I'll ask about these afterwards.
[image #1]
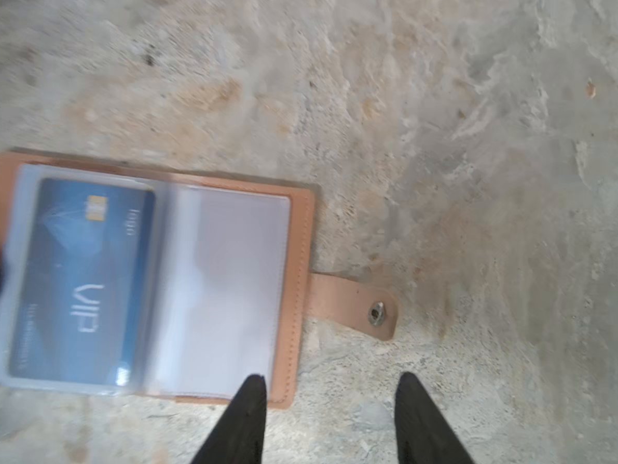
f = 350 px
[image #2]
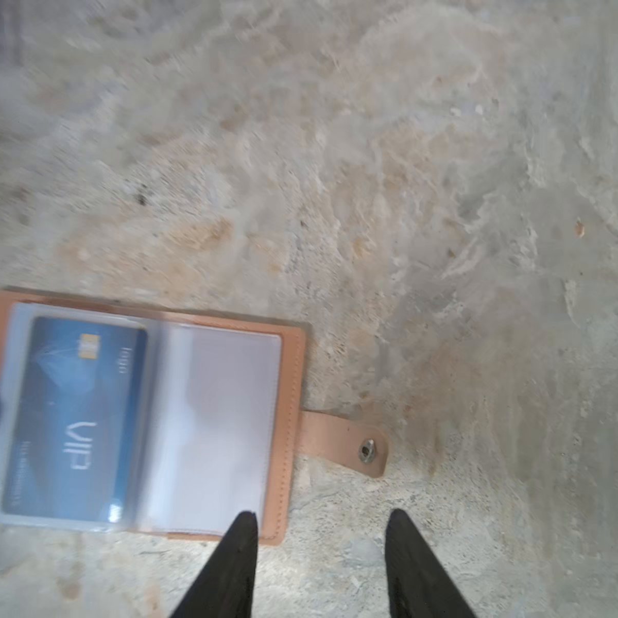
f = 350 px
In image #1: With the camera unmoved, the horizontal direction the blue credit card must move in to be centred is right.
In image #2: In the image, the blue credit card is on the left.
